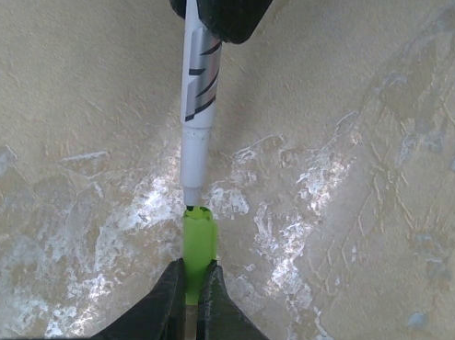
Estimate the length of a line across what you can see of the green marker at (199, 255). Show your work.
Real span ≈ 1.3 cm
Endpoints: (183, 255), (215, 255)
Span in pixels = 215 - 183 = 32 px
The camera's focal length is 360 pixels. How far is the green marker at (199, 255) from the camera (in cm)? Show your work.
Distance from the camera = focal length × real span / span in pixels = 360 × 1.3 / 32 = 14.6 cm
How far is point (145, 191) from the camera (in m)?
0.161
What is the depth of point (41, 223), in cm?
15.8
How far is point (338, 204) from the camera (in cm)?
16.5
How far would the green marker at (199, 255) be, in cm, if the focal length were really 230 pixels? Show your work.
Distance from the camera = focal length × real span / span in pixels = 230 × 1.3 / 32 = 9.3 cm
